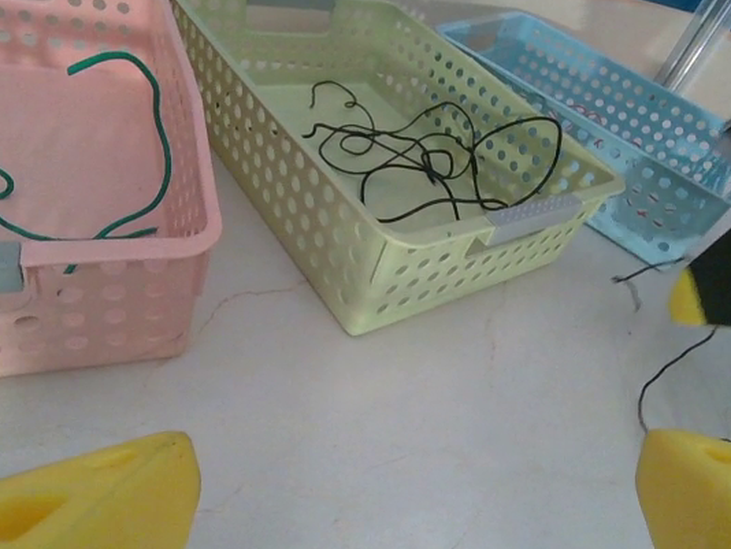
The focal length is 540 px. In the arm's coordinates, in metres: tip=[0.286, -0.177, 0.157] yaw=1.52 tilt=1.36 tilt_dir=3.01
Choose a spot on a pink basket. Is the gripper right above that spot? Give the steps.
Pink basket: at (121, 307)
Where the gripper would land: below the picture
Offset right in the picture ≈ -0.091 m
Offset up in the picture ≈ 0.100 m
Picture right, in the arm's axes = (cos(yaw), sin(yaw)) = (cos(1.52), sin(1.52)) = (0.051, 0.999)
Picture up, in the arm's axes = (-sin(yaw), cos(yaw)) = (-0.999, 0.051)
Move = offset right × picture right + offset up × picture up = -0.091 × (0.051, 0.999) + 0.100 × (-0.999, 0.051) = (-0.105, -0.086) m
Target = tip + move = (0.286, -0.177) + (-0.105, -0.086) = (0.181, -0.263) m
Distance to move = √((-0.105)² + (-0.086)²) = 0.136 m
Lined up (within 0.02 m)? 0.136 ≥ 0.02, so no
